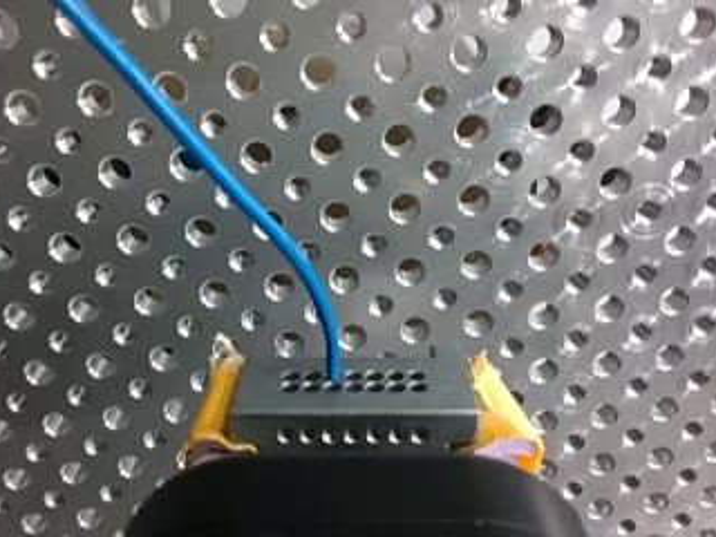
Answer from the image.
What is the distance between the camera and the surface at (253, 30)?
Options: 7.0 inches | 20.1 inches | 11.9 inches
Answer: 7.0 inches
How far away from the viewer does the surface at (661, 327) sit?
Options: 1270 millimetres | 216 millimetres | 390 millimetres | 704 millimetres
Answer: 216 millimetres
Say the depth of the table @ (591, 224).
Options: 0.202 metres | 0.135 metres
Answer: 0.202 metres
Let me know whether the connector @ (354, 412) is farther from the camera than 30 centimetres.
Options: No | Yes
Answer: No
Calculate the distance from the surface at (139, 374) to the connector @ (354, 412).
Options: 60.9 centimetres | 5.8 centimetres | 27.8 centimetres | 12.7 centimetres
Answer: 12.7 centimetres
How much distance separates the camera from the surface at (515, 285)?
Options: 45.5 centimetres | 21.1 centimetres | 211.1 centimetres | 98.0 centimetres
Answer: 21.1 centimetres
